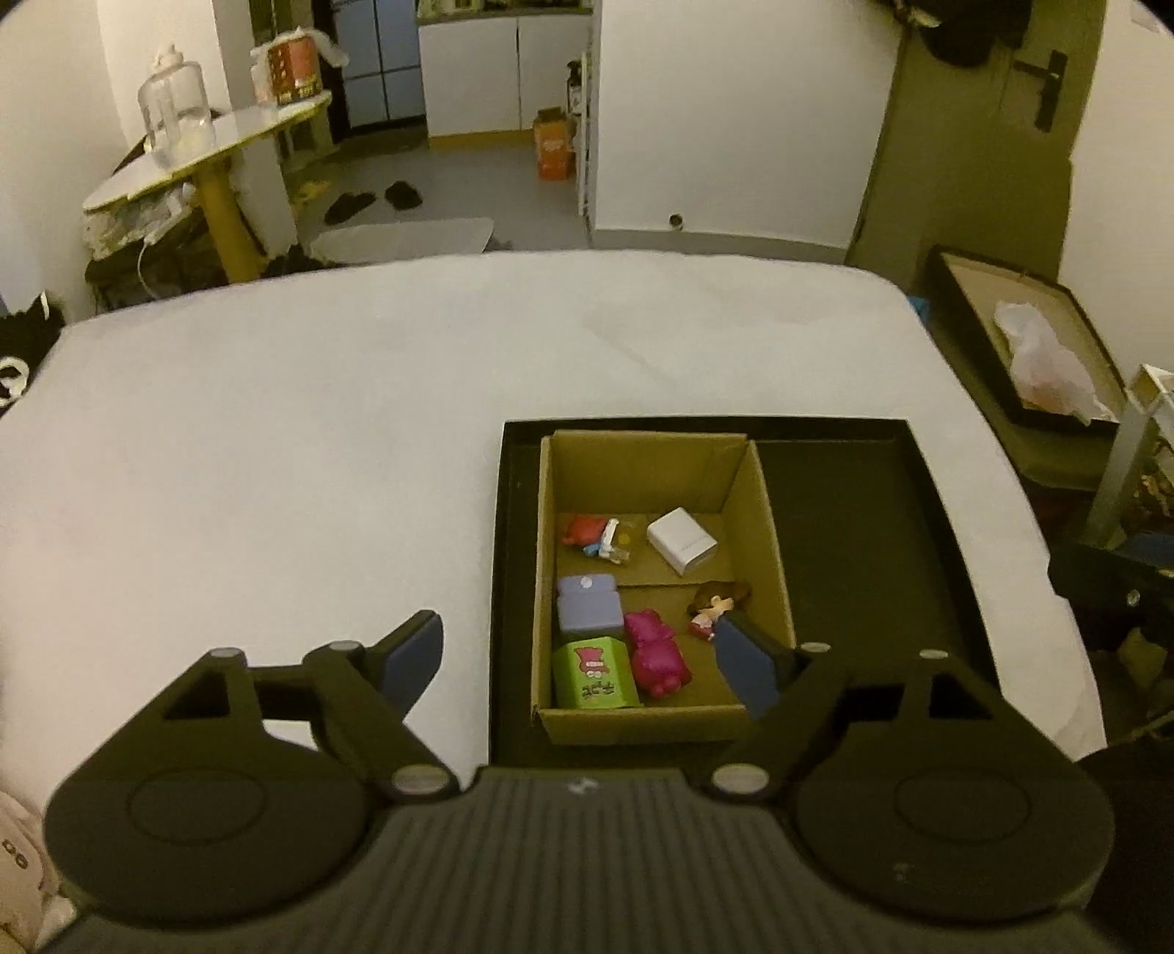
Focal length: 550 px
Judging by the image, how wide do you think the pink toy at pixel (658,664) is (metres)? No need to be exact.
0.03 m.
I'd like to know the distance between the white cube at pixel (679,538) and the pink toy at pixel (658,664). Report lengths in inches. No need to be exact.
4 in.
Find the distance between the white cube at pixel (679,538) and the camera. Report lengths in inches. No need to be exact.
16 in.
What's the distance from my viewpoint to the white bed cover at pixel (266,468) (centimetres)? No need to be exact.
48 cm.
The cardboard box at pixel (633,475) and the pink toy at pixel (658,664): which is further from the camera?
The cardboard box.
